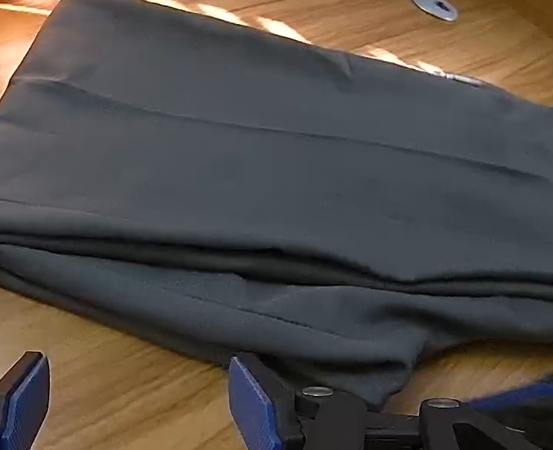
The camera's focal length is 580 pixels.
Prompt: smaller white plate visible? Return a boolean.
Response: False

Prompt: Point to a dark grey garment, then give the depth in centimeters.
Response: 302,181, 34.7 cm

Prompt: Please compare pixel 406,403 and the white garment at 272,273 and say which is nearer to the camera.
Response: Not visible.

